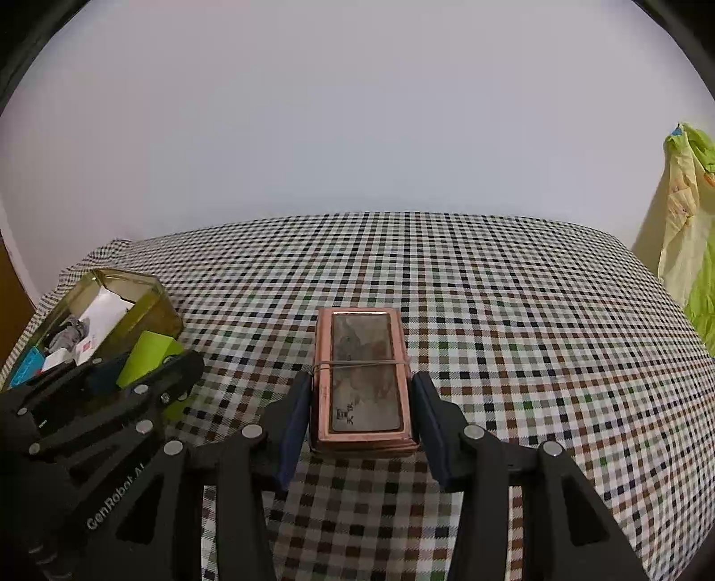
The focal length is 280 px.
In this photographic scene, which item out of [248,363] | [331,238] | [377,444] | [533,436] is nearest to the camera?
[377,444]

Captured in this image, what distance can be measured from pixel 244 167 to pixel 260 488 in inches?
15.37

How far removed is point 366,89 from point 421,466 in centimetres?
41.9

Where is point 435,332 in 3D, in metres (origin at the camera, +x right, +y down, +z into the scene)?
(0.060, 0.025, 0.219)

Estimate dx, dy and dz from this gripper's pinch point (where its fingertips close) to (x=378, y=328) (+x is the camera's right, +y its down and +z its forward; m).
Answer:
(0.007, -0.024, 0.000)

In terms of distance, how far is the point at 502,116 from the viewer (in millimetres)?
290

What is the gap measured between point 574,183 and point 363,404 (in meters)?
0.49

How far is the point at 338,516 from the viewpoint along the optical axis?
0.12m

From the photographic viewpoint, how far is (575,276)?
0.887ft

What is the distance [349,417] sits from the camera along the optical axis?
0.10m

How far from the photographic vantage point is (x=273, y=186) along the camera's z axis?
366 mm

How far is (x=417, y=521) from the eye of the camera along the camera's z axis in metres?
0.11

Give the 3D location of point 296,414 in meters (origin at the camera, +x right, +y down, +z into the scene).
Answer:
(-0.022, 0.039, 0.088)

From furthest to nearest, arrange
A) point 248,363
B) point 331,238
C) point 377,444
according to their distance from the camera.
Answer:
point 331,238 > point 248,363 > point 377,444

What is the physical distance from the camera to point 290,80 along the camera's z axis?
26.7 centimetres

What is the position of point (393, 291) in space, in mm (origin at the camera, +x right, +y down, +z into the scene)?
(30, -9, 259)

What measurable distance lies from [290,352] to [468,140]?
36.1 cm

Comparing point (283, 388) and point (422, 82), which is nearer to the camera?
point (283, 388)

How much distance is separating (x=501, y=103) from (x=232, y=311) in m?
0.43

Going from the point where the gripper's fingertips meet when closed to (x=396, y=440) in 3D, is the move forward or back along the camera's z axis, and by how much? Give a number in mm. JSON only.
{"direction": "back", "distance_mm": 33}

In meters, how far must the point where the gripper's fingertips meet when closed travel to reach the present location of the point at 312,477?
0.07

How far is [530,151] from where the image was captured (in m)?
0.32

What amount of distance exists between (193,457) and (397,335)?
0.326 feet

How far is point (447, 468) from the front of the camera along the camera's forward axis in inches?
2.63

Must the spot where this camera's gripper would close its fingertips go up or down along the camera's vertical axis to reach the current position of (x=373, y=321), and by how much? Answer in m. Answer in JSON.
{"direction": "up", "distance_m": 0.027}

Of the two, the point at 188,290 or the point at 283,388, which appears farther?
the point at 188,290

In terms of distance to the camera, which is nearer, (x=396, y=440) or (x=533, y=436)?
(x=396, y=440)
